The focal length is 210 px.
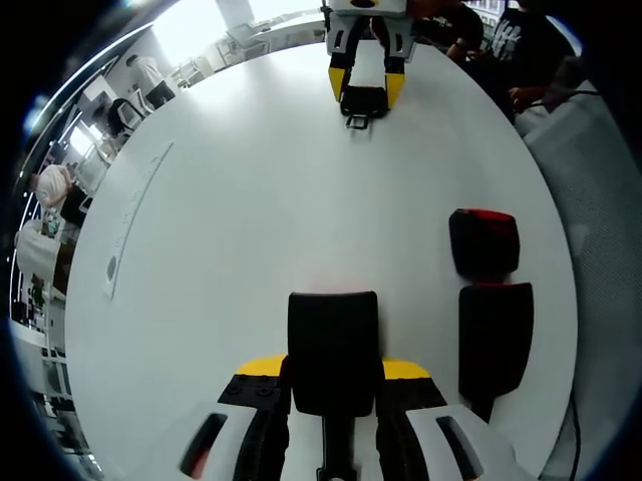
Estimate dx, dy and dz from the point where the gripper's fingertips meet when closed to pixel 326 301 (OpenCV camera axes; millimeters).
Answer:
(-5, -36, -12)

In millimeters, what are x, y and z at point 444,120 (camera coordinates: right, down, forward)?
(131, -153, 181)

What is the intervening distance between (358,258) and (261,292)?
0.074 metres

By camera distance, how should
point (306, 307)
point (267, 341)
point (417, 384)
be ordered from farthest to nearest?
point (267, 341)
point (306, 307)
point (417, 384)

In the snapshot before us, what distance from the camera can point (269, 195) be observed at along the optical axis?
175 mm

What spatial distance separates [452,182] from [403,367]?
151mm

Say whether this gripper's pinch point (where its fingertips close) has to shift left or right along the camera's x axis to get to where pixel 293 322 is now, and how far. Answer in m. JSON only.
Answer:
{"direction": "left", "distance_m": 0.022}

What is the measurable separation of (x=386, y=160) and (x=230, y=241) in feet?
0.499

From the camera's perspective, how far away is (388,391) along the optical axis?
7.0cm

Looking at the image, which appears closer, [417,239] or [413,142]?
[417,239]

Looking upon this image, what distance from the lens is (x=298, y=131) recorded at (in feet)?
0.658

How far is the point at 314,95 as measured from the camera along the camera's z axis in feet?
0.744

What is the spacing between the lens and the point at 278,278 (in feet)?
0.488

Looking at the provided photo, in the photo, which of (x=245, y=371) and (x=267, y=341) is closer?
(x=245, y=371)

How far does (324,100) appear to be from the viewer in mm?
218

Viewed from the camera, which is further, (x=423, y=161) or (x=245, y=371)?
(x=423, y=161)

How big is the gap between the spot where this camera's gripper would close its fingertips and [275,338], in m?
0.045

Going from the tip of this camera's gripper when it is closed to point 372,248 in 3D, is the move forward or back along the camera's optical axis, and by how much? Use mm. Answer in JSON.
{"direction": "forward", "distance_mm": 30}

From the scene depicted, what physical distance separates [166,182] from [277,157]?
183mm

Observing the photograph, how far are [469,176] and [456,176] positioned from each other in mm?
15

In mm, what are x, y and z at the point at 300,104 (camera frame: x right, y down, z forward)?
(-38, -194, 222)

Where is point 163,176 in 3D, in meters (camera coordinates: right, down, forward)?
(-0.252, -0.118, 0.230)

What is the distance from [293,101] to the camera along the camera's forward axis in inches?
8.99

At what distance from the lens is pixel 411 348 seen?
0.393 feet

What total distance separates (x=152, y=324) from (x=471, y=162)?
14.03 inches

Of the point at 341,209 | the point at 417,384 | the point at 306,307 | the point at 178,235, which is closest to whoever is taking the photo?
the point at 417,384

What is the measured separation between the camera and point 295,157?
0.186 meters
